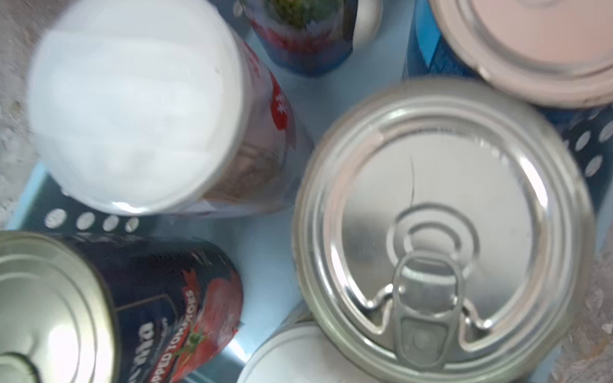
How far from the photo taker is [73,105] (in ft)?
0.38

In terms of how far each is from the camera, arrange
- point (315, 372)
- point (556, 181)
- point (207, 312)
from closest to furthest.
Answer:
point (556, 181)
point (315, 372)
point (207, 312)

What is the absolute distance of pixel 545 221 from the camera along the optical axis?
88mm

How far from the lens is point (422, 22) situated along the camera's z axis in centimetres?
12.0

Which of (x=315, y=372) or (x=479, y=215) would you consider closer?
(x=479, y=215)

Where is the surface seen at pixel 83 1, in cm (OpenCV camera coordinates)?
(-6.7, -5.4, 11.9)

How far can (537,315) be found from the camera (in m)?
0.09

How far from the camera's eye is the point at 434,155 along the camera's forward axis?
0.316 feet

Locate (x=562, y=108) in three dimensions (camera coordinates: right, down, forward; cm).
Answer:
(7.8, -2.4, 9.8)

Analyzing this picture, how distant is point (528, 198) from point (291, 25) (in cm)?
13.4

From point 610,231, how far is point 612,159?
3.84 inches

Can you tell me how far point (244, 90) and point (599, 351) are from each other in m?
0.23

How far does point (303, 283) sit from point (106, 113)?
2.92 inches

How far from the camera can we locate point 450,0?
107mm

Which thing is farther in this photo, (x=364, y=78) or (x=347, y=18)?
(x=364, y=78)

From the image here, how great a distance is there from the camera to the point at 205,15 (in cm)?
11.0

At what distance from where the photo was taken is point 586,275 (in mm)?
85

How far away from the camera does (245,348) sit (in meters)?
0.22

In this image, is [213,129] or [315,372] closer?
[213,129]

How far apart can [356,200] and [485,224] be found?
0.04 metres

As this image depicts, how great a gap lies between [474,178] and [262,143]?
2.88 inches

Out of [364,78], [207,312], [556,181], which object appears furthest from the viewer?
[364,78]

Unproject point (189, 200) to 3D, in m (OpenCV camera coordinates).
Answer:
(-0.035, 0.003, 0.113)
